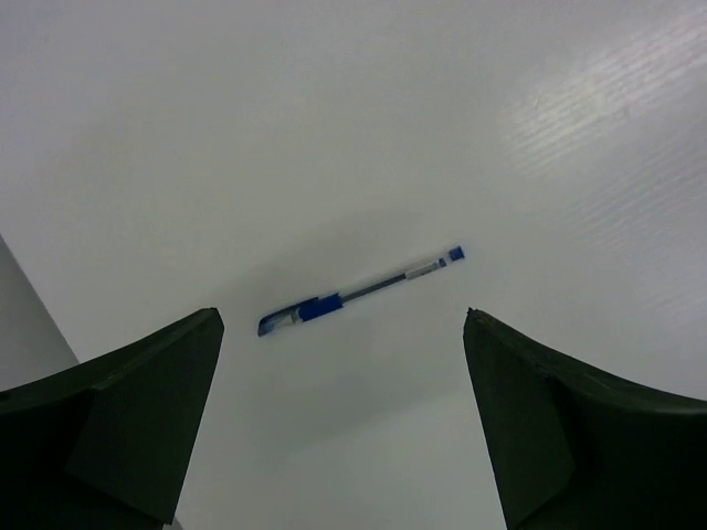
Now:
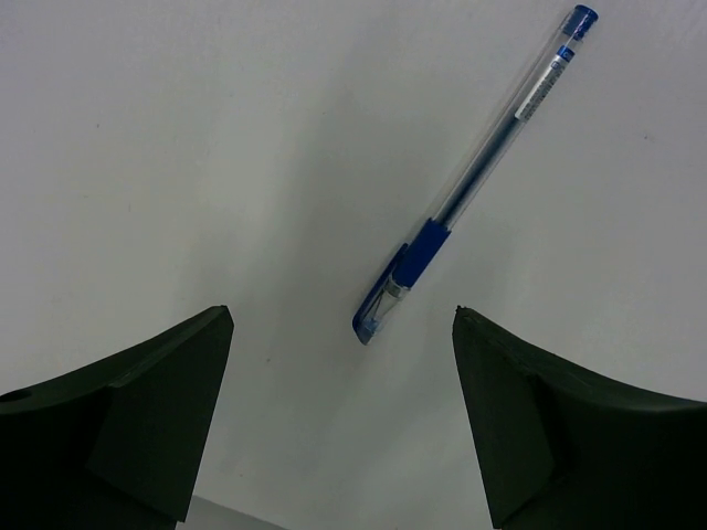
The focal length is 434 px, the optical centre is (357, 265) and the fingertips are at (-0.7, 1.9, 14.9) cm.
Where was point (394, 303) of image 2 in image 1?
[291, 324]
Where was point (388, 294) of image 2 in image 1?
[290, 317]
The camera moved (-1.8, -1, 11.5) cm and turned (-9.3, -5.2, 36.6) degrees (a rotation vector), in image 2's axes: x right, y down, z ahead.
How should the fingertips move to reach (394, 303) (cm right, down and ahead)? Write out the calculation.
In image 1: (291, 324)
Lens distortion: small
Without the rotation = (291, 324) rotated by (9.3, 5.2, -36.6) degrees = (355, 273)
Shift in x = 355 - 394 = -39 px
Pixels from centre = 355 - 357 = -2 px
Depth = (focal length * move right - pixels from centre * move ahead) / shift = (434 * (-1.8) - (-2) * 11.5) / (-39) = (-781.2 - (-23)) / (-39) = -758.2 / (-39) = 19.4 cm
Right of the camera = (x - centre x) * depth / focal length = (394 - 357) * 19.4 / 434 = 1.7 cm
Down from the camera = (y - centre y) * depth / focal length = (303 - 265) * 19.4 / 434 = 1.7 cm
Offset = (right, down, depth) - fingertips = (1.7, 1.7, 19.4) - (-0.7, 1.9, 14.9) = (2.4, -0.2, 4.5) cm
If I closed now, would that point be between the fingertips? no
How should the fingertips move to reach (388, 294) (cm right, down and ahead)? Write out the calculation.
In image 1: (290, 317)
Lens distortion: small
Without the rotation = (290, 317) rotated by (9.3, 5.2, -36.6) degrees = (350, 268)
Shift in x = 350 - 388 = -38 px
Pixels from centre = 350 - 357 = -7 px
Depth = (focal length * move right - pixels from centre * move ahead) / shift = (434 * (-1.8) - (-7) * 11.5) / (-38) = (-781.2 - (-80.5)) / (-38) = -700.7 / (-38) = 18.4 cm
Right of the camera = (x - centre x) * depth / focal length = (388 - 357) * 18.4 / 434 = 1.3 cm
Down from the camera = (y - centre y) * depth / focal length = (294 - 265) * 18.4 / 434 = 1.2 cm
Offset = (right, down, depth) - fingertips = (1.3, 1.2, 18.4) - (-0.7, 1.9, 14.9) = (2.0, -0.7, 3.5) cm
If I closed now, would that point be between the fingertips? no
